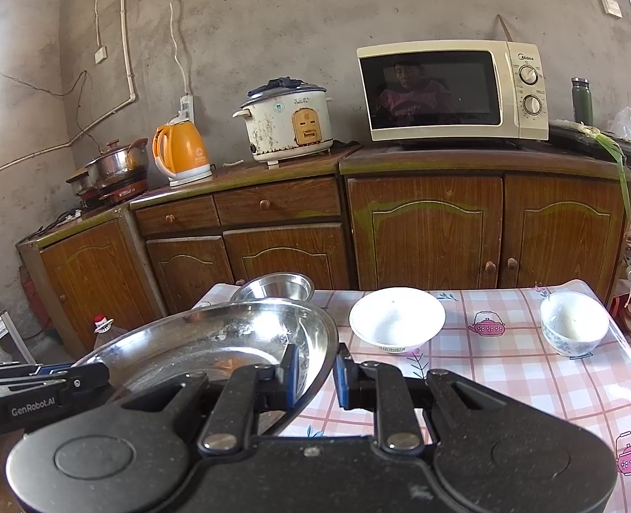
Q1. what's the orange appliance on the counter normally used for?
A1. It's an electric kettle, used for boiling water.

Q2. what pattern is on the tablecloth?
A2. It has a pink and white check with small pink pot drawings.

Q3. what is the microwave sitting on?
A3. The microwave is on top of the brown wooden cabinet.

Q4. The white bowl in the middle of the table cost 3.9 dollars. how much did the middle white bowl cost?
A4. 3.9 dollars

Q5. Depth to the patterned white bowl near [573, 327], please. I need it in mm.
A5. 401 mm

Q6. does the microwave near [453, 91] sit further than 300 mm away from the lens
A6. yes

